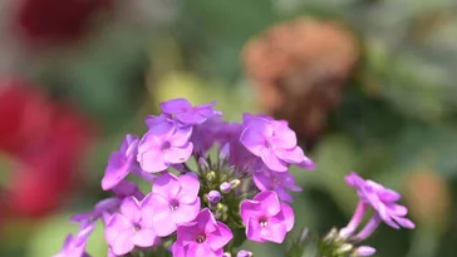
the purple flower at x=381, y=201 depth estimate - 50.2 centimeters
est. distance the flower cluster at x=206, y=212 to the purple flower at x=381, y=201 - 7.0 centimeters
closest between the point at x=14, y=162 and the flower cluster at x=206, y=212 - The flower cluster at x=206, y=212
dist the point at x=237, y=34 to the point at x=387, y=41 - 10.7 centimeters
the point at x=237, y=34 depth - 80.7 centimeters
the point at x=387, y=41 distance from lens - 73.8 centimeters
